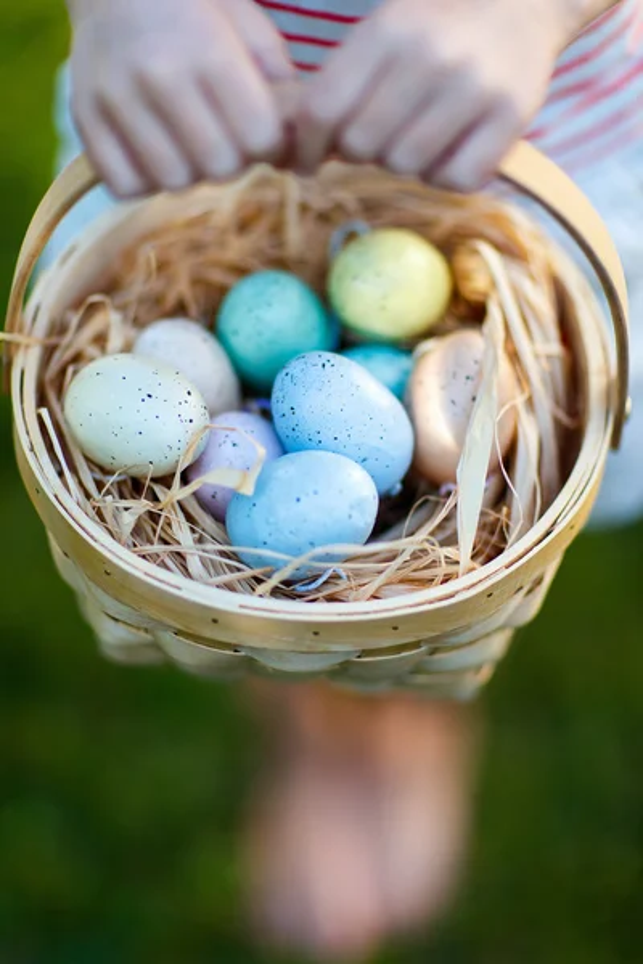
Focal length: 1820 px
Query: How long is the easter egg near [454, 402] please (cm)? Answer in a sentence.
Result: I'd put the easter egg near [454, 402] at 6.0 cm.
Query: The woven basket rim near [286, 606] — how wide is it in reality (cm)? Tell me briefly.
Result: Roughly 19.7 cm.
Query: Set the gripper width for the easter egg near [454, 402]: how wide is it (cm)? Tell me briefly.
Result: Close to 4.2 cm.
